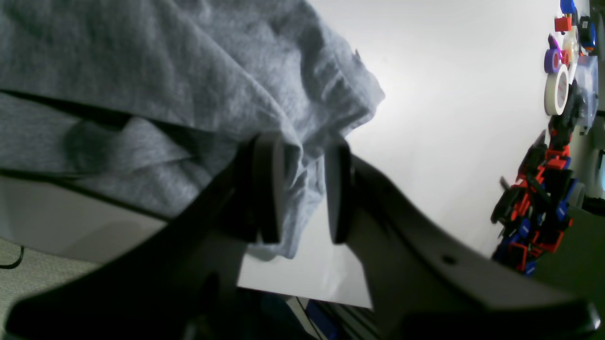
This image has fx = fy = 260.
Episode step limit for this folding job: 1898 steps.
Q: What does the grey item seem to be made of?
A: It seems to be made of soft fabric.
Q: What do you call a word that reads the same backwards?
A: A palindrome
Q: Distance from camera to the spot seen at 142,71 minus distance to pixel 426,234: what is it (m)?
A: 0.086 m behind.
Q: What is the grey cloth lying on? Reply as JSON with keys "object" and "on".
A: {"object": "grey cloth", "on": "white surface"}
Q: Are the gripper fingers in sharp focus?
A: No, they're blurry
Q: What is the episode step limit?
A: 1898 steps
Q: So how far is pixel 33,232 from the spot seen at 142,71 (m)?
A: The distance is about 0.113 m.
